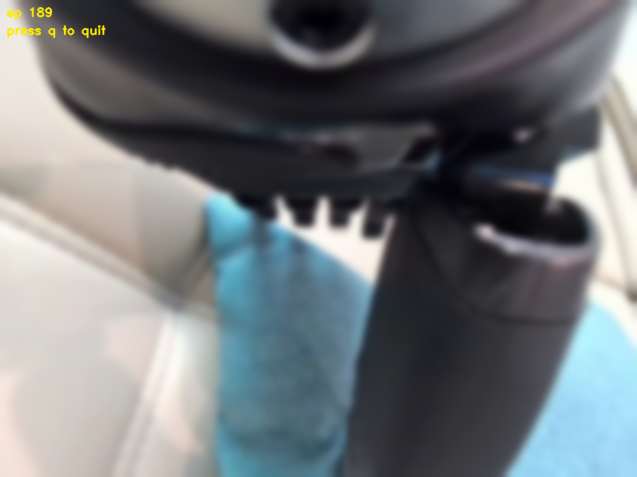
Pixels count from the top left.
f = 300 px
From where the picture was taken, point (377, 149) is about 5.3 cm away.
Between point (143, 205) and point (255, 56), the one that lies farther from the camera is point (143, 205).
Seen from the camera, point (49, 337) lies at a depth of 9.5 cm.
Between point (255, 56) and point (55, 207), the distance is 10.1 cm.
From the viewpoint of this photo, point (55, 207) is 9.8 cm away.
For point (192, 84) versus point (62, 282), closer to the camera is point (192, 84).
